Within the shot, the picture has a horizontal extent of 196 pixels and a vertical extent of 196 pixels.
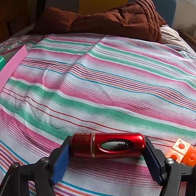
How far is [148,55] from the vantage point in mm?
251

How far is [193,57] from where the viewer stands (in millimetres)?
286

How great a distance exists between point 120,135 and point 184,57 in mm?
383

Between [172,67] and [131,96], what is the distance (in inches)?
6.70

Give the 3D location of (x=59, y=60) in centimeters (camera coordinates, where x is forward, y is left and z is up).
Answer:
(21.8, 8.3, 8.0)

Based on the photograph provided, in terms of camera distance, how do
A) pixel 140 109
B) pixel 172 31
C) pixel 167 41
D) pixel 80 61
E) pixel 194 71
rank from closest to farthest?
pixel 140 109
pixel 80 61
pixel 194 71
pixel 167 41
pixel 172 31

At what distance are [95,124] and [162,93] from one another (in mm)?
124

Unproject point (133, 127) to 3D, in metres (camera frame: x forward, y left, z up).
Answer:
(0.130, -0.044, -0.036)

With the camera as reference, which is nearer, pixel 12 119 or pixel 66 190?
pixel 66 190

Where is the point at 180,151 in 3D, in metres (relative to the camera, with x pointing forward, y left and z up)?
(0.085, -0.087, -0.056)

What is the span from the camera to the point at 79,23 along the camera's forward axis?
12.09 inches

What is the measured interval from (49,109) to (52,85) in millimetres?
45

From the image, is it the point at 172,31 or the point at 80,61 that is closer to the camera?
the point at 80,61

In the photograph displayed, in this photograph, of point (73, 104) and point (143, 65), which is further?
point (143, 65)

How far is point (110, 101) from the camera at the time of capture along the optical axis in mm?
155

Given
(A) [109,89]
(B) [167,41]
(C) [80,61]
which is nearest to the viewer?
(A) [109,89]

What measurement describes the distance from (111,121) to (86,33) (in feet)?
1.037

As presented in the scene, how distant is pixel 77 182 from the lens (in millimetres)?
85

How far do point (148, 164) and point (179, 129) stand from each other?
0.294 feet

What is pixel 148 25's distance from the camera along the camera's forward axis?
0.307 meters

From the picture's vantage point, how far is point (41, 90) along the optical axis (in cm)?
15.9

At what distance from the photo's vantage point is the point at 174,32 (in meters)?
0.405

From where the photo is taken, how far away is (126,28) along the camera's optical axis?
0.989 feet
